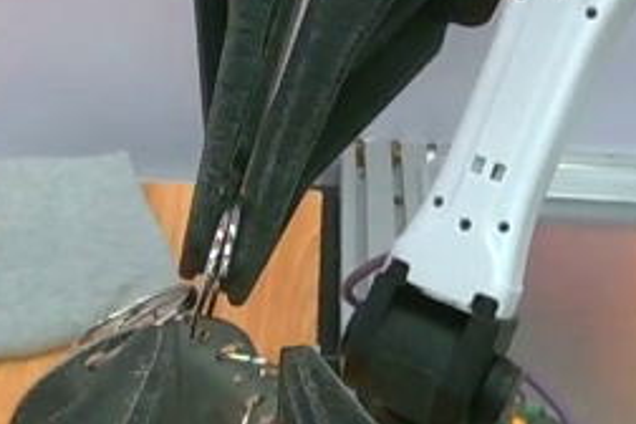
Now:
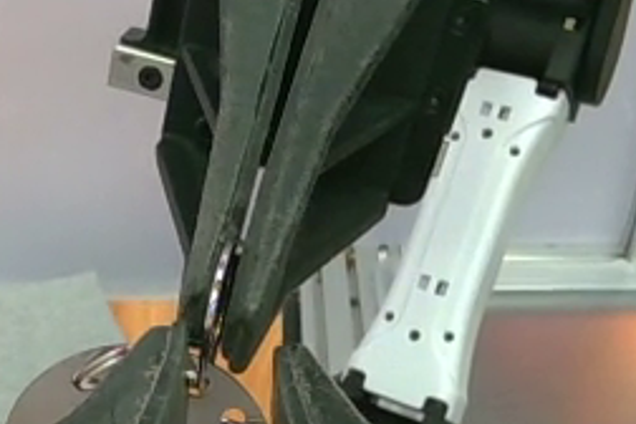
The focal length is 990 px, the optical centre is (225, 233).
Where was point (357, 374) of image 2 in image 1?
[400, 265]
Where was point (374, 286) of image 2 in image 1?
[421, 181]
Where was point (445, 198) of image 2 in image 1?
[507, 67]
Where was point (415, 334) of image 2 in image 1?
[465, 223]
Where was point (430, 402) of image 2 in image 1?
[479, 299]
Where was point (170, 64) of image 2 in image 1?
moved
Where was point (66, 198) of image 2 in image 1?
[102, 72]
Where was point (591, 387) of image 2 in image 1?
out of view
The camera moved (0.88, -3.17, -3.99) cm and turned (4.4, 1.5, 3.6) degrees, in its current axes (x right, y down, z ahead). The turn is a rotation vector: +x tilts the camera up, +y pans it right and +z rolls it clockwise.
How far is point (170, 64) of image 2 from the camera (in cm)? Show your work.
Same point in image 1: it moved, so can't triangulate
Depth ≈ 22.4 cm
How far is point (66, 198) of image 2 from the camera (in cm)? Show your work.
Same point in image 1: (102, 72)
Lens distortion: small
With the camera's turn undone = (102, 72) rotated by (-4.4, -1.5, -3.6) degrees = (69, 158)
Parallax in y = 158 - 198 = -40 px
Pixels from centre = 158 - 233 = -75 px
Depth = (focal length * move down - pixels from centre * move ahead) / parallax = (990 * (-3.17) - (-75) * (-3.99)) / (-40) = (-3138.3 - 299.25) / (-40) = -3437.55 / (-40) = 85.9 cm
